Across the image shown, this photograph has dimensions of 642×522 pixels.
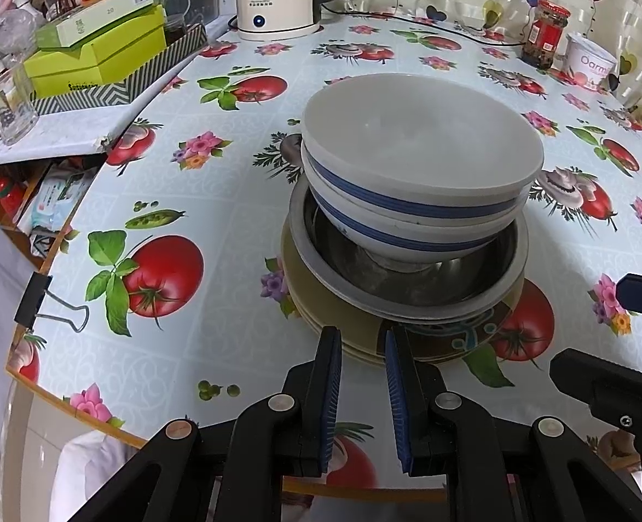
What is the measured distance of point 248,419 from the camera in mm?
74

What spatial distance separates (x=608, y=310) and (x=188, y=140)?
16.10 inches

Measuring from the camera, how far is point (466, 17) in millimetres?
519

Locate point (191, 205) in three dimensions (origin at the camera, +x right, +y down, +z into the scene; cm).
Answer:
(-10.5, -4.4, 25.7)

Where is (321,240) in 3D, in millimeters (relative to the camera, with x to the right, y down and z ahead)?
(0, -10, 167)

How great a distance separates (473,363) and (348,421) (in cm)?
8.1

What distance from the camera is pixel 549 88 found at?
39.7cm

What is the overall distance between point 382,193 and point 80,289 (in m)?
0.24

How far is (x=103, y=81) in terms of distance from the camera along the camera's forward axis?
0.35 meters

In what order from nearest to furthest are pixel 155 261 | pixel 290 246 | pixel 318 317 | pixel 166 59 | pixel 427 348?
pixel 427 348 < pixel 318 317 < pixel 290 246 < pixel 155 261 < pixel 166 59

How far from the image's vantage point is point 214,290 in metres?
0.21

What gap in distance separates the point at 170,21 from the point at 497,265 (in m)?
0.60

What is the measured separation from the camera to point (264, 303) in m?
0.21

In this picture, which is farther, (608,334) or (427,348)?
(608,334)

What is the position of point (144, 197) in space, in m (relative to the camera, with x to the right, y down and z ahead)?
(-0.157, -0.054, 0.265)

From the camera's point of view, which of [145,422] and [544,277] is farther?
[544,277]

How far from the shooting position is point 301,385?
0.302ft

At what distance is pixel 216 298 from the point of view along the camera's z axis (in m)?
0.21

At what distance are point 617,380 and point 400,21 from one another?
2.299 feet

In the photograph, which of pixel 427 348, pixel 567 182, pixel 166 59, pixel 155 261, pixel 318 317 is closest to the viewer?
pixel 427 348

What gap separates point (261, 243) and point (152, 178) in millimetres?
138

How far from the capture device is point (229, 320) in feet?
0.67
